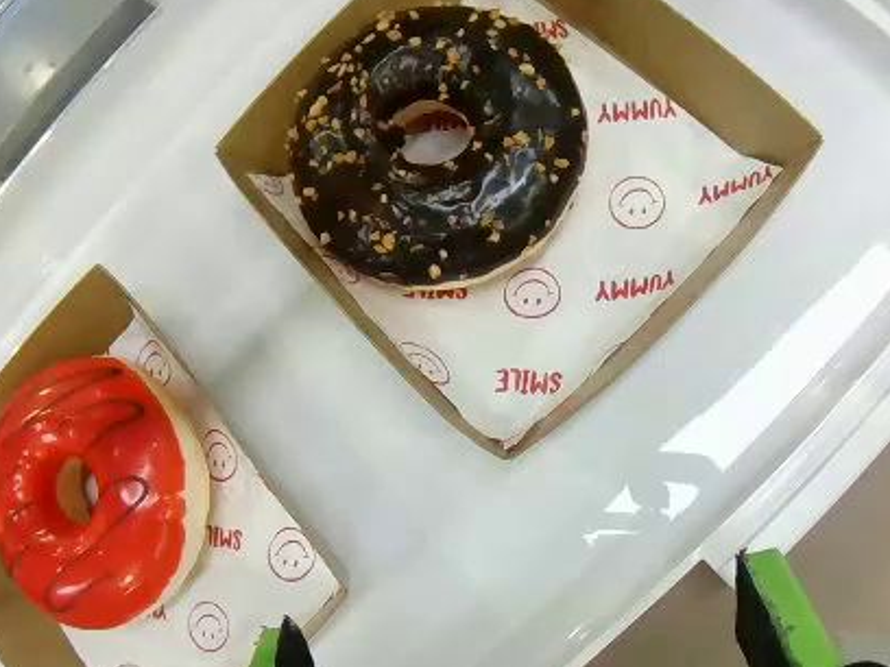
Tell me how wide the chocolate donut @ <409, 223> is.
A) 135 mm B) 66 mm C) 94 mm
C) 94 mm
